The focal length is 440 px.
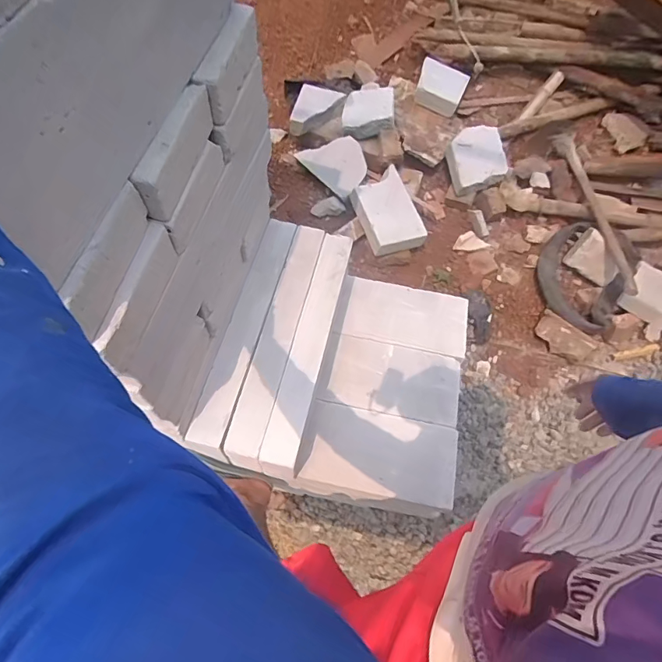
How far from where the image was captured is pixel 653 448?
0.929 feet

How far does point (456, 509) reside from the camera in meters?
1.35

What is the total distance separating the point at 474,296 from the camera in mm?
1643

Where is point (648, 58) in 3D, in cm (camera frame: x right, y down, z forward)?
(119.4, -102.4, 166.0)

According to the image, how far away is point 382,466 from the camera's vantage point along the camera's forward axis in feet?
3.52

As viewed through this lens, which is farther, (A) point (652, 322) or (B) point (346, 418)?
(A) point (652, 322)

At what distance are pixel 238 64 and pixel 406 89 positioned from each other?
1.32m

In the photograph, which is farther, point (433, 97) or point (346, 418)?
point (433, 97)

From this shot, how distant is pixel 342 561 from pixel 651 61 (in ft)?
6.85

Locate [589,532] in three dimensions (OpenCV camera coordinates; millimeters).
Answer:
(152, 118, 258)

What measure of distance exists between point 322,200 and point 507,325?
83.8cm

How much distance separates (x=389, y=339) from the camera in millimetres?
1225

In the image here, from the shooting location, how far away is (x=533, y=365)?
1.62 metres

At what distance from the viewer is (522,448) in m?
1.44

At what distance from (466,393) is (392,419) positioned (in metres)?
0.54

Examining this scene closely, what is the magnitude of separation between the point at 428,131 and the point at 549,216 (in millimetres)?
575

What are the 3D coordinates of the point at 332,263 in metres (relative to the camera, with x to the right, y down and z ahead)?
(0.003, -0.166, 1.086)

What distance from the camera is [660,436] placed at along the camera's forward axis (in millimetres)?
288

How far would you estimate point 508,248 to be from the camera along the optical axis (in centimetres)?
170.1

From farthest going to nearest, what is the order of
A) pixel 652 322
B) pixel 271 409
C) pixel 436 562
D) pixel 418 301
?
pixel 652 322, pixel 418 301, pixel 271 409, pixel 436 562

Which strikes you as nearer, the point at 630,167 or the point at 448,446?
the point at 448,446

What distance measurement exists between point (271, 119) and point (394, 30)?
2.193 ft

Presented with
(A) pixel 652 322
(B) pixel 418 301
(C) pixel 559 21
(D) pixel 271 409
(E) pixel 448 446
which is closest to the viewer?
(D) pixel 271 409
